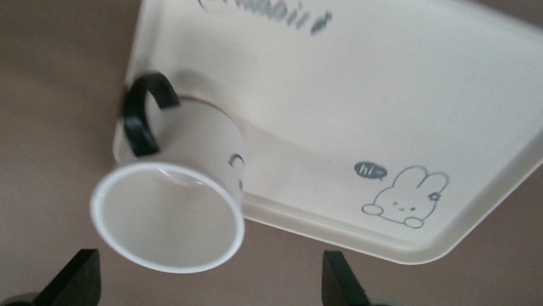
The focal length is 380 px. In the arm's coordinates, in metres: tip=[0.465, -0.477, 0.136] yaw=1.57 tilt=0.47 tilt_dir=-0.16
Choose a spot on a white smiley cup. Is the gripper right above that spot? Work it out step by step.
White smiley cup: pixel (165, 209)
Going straight down, the gripper lands at: (225, 172)
Offset right in the image ~ -0.050 m
Offset up in the image ~ -0.060 m
Image right, in the arm's axes = (cos(yaw), sin(yaw)) = (cos(1.57), sin(1.57)) = (0.001, 1.000)
Image up, in the arm's axes = (-sin(yaw), cos(yaw)) = (-1.000, 0.001)
Move = offset right * image right + offset up * image up = -0.050 * (0.001, 1.000) + (-0.060) * (-1.000, 0.001) = (0.060, -0.050) m
New position = tip + move = (0.465, -0.477) + (0.060, -0.050) = (0.525, -0.527) m
Distance to move = sqrt(0.060**2 + (-0.050)**2) = 0.078 m
Lined up (within 0.02 m)? 0.078 >= 0.02, so no
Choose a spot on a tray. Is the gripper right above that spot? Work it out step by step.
Tray: pixel (381, 95)
Going straight down, the gripper lands at: (225, 172)
Offset right in the image ~ 0.106 m
Offset up in the image ~ 0.016 m
Image right, in the arm's axes = (cos(yaw), sin(yaw)) = (cos(1.57), sin(1.57)) = (0.001, 1.000)
Image up, in the arm's axes = (-sin(yaw), cos(yaw)) = (-1.000, 0.001)
Move = offset right * image right + offset up * image up = 0.106 * (0.001, 1.000) + 0.016 * (-1.000, 0.001) = (-0.016, 0.106) m
New position = tip + move = (0.465, -0.477) + (-0.016, 0.106) = (0.449, -0.371) m
Distance to move = sqrt((-0.016)**2 + 0.106**2) = 0.107 m
Lined up (within 0.02 m)? 0.107 >= 0.02, so no
